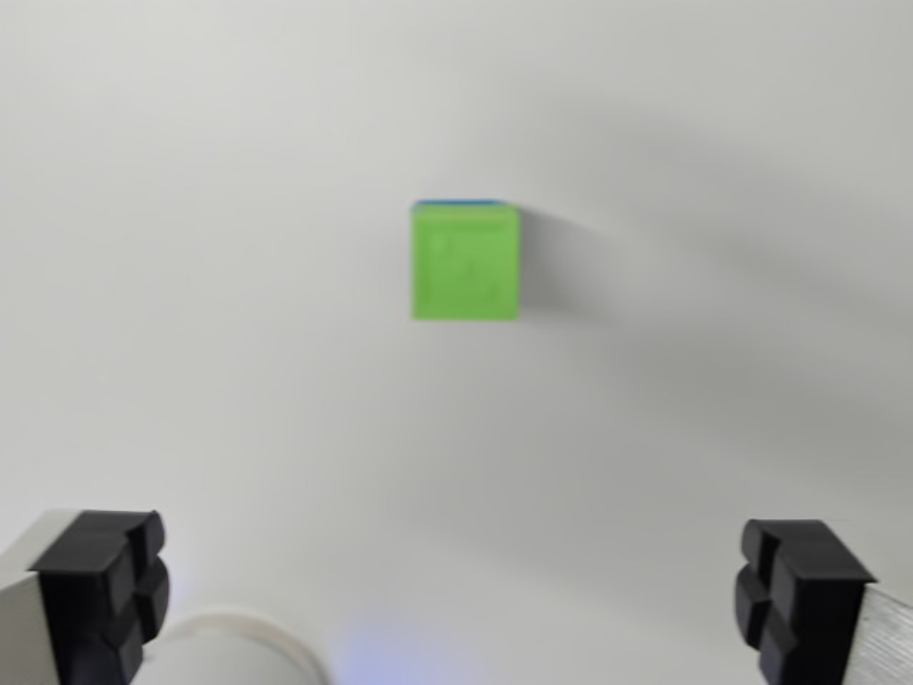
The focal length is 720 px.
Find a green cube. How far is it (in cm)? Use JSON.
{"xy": [464, 241], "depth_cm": 35.6}
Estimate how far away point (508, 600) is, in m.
0.532
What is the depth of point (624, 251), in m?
0.461
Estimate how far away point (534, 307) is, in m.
0.471
